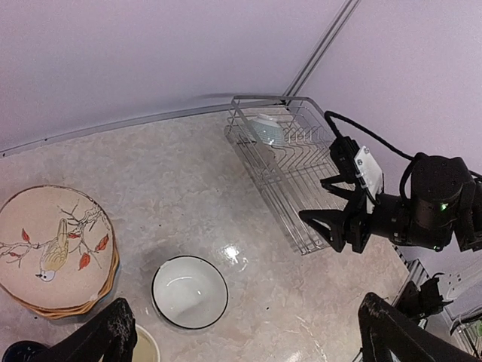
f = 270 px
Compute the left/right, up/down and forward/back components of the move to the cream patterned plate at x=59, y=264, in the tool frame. Left: 25.7 centimeters; down: 14.9 centimeters; forward: 15.8 centimeters.
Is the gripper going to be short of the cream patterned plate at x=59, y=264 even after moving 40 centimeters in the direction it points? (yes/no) No.
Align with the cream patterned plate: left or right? left
